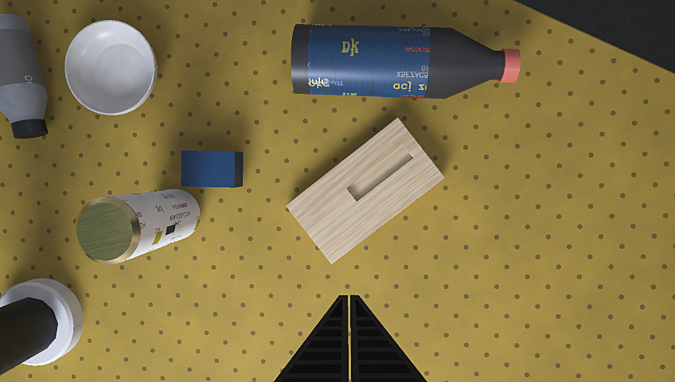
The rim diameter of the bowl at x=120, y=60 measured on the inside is 9 centimetres.
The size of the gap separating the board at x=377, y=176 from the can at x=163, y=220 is 9 centimetres.
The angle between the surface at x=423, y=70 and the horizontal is 24°.
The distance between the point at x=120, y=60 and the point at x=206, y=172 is 15 centimetres.
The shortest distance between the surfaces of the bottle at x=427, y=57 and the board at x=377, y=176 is 2 centimetres.
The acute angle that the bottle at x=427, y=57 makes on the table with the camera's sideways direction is 3°.
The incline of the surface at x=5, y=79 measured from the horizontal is 12°.
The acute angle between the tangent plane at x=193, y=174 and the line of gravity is 90°.
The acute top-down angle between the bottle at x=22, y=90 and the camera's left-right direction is 77°.
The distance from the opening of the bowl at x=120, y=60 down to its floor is 2 centimetres.
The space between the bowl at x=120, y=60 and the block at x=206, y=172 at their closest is 6 centimetres.
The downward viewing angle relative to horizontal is 85°.
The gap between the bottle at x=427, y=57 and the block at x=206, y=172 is 8 centimetres.
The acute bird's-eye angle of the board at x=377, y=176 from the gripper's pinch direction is 37°.
